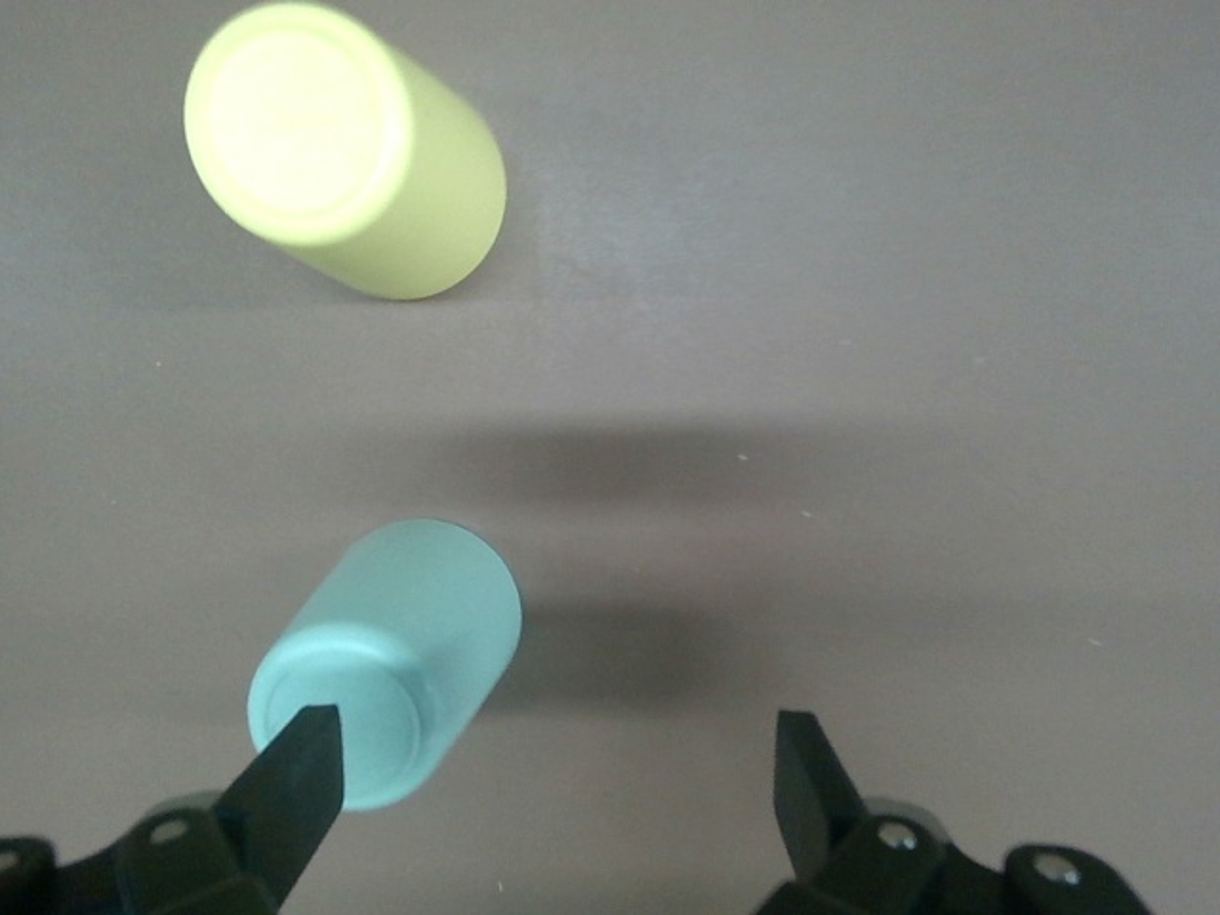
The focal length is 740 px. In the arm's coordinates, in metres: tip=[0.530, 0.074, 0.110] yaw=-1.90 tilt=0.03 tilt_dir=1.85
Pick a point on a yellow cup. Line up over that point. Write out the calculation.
Yellow cup: at (345, 153)
Going straight down, the gripper lands at: (591, 578)
Gap right in the image ≈ -0.052 m
Gap up in the image ≈ 0.131 m
Image right, in the arm's axes = (cos(yaw), sin(yaw)) = (cos(-1.90), sin(-1.90)) = (-0.323, -0.946)
Image up, in the arm's axes = (-sin(yaw), cos(yaw)) = (0.946, -0.323)
Move = gap right × image right + gap up × image up = -0.052 × (-0.323, -0.946) + 0.131 × (0.946, -0.323) = (0.141, 0.007) m
Target = tip + move = (0.530, 0.074) + (0.141, 0.007) = (0.671, 0.081) m
Length of the move = √(0.141² + 0.007²) = 0.141 m
Lined up before the move (within 0.02 m)? 0.141 ≥ 0.02, so no
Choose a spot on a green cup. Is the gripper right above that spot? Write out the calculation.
Green cup: at (408, 641)
Going straight down, the gripper lands at: (591, 578)
Gap right in the image ≈ -0.046 m
Gap up in the image ≈ 0.005 m, ignoring height (the point only appears below the landing spot because of the viewpoint)
Image right, in the arm's axes = (cos(yaw), sin(yaw)) = (cos(-1.90), sin(-1.90)) = (-0.323, -0.946)
Image up, in the arm's axes = (-sin(yaw), cos(yaw)) = (0.946, -0.323)
Move = gap right × image right + gap up × image up = -0.046 × (-0.323, -0.946) + 0.005 × (0.946, -0.323) = (0.020, 0.042) m
Target = tip + move = (0.530, 0.074) + (0.020, 0.042) = (0.550, 0.116) m
Length of the move = √(0.020² + 0.042²) = 0.047 m
Lined up (within 0.02 m)? 0.047 ≥ 0.02, so no
